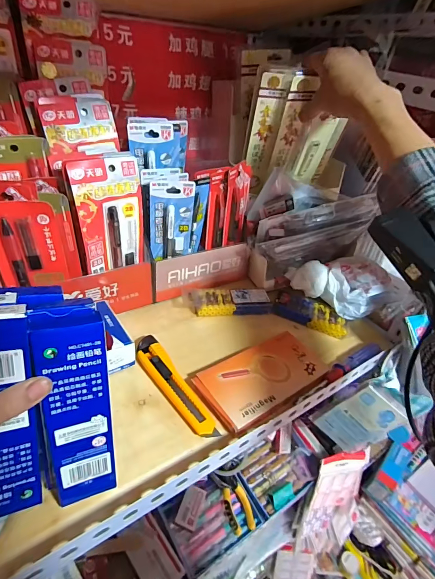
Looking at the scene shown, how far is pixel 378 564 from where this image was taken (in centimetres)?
111.4

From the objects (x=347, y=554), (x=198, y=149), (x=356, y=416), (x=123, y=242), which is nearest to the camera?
(x=123, y=242)

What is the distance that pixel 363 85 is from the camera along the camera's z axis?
1.159ft

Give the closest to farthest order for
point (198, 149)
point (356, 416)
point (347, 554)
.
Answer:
point (356, 416)
point (198, 149)
point (347, 554)

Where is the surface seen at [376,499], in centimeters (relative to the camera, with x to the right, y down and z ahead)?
(54.0, 71.2, 110.2)

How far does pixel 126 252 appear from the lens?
458mm

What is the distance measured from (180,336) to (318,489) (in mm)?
479

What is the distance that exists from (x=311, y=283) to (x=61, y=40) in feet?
1.556

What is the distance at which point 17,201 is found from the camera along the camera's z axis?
1.162 feet

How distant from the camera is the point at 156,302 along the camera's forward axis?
20.41 inches

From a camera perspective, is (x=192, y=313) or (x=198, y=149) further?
(x=198, y=149)

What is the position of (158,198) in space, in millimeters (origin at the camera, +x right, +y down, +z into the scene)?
(-79, -122, 438)

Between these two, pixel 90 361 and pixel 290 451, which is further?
pixel 290 451

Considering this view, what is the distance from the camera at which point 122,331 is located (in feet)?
1.362

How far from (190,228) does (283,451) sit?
0.519 metres

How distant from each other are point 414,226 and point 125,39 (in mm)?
504

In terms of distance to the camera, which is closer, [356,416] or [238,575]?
[356,416]

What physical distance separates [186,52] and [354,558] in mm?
1533

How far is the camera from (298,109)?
466mm

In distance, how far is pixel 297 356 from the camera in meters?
0.453

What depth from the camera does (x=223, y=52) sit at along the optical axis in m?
0.591

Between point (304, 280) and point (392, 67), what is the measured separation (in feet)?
1.044

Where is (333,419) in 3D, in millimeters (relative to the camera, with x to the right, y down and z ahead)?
(192, 215, 539)
